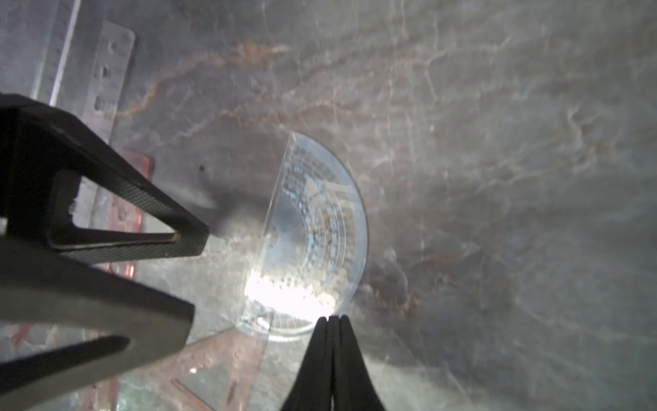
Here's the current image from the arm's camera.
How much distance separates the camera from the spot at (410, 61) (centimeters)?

10.6 cm

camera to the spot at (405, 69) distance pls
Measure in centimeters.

10.7 cm

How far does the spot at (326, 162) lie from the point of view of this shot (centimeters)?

11.8 cm

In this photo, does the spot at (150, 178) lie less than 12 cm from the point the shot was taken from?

No

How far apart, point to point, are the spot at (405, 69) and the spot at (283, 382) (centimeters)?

16.4 cm

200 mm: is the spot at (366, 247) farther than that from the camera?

No

